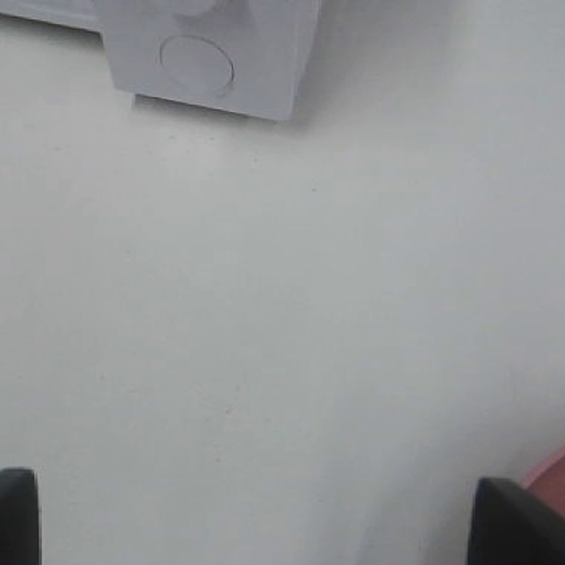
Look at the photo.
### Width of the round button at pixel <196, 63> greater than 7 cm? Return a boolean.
False

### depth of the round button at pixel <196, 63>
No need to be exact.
35 cm.

